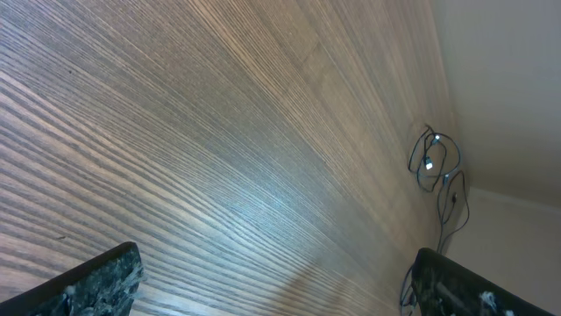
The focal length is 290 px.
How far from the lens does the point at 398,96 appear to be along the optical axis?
502mm

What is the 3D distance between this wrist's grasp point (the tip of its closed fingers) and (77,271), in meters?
0.06

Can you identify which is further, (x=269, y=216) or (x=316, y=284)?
(x=316, y=284)

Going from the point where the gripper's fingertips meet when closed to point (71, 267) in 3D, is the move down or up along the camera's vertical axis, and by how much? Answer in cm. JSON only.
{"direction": "down", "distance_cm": 4.6}

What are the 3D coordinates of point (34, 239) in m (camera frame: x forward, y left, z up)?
(0.189, 0.165, -0.054)

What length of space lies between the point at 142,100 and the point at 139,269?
0.519ft

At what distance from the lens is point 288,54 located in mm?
309

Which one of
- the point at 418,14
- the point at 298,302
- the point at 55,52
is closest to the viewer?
the point at 55,52

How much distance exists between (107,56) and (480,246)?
44.59 inches

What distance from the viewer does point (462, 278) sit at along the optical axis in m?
0.07

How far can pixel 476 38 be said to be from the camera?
546 mm

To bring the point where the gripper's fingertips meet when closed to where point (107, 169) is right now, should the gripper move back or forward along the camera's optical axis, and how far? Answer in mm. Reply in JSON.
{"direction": "forward", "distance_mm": 115}

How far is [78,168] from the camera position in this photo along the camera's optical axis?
19.8cm

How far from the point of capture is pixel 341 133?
0.41 meters

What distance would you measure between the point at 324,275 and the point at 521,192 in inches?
32.88

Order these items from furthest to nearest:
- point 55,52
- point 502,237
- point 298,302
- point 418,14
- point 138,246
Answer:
point 502,237 → point 418,14 → point 298,302 → point 138,246 → point 55,52

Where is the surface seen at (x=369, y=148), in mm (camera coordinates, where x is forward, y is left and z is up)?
(469, -146, 17)

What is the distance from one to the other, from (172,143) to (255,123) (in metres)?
0.09

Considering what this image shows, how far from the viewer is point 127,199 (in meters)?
0.22

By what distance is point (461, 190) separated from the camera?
94.3 cm

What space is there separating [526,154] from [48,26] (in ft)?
3.22

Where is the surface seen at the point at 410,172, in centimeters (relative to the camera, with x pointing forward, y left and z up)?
(61.0, -27.9, -2.9)

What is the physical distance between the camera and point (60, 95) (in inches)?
7.19

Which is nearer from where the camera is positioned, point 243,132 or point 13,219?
point 13,219

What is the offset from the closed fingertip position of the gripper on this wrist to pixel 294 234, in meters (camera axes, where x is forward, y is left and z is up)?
(0.281, -0.018, -0.067)

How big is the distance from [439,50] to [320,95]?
1.280 ft
